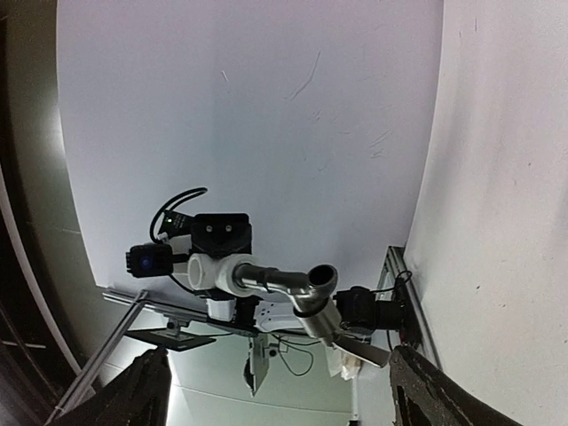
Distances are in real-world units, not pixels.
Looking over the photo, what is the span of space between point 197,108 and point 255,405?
5.978 ft

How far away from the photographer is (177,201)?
745 millimetres

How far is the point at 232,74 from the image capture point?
609 millimetres

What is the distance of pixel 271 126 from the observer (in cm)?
64.8

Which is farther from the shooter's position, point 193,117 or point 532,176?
point 193,117

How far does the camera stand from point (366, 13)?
51.6 cm

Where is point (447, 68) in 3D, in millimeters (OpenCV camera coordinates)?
(329, -279, 483)

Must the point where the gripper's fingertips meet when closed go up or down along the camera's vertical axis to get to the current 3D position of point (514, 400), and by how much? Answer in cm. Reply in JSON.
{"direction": "down", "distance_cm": 14.5}

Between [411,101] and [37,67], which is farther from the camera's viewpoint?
[37,67]

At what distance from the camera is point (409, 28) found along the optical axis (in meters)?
0.513

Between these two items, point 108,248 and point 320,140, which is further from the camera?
point 108,248

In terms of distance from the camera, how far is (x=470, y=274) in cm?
37.2

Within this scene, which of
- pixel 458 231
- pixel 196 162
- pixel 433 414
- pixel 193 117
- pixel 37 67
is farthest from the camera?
pixel 37 67

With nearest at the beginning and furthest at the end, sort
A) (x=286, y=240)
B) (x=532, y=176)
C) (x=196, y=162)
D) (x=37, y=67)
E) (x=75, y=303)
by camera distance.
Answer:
(x=532, y=176), (x=196, y=162), (x=286, y=240), (x=37, y=67), (x=75, y=303)

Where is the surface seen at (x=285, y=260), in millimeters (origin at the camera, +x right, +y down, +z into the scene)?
(20, 122, 791)

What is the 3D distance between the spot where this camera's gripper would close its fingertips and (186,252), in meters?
0.277

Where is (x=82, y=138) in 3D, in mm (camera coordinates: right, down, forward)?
(-542, -208, 718)

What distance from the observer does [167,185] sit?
74.2 cm

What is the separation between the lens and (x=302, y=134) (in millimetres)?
645

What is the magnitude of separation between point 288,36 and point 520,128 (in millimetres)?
472

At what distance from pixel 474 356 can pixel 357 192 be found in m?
0.445

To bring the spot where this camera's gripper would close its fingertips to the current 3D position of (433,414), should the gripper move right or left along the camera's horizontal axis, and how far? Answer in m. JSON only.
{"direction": "right", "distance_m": 0.042}

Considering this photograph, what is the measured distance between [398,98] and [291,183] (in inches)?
11.97

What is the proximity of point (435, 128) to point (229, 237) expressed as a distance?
0.487 m

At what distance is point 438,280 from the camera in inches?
18.87

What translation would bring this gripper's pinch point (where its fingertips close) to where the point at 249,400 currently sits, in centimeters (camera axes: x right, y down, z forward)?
(-18.0, 114.3, 160.5)

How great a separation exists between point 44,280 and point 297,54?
1.951m
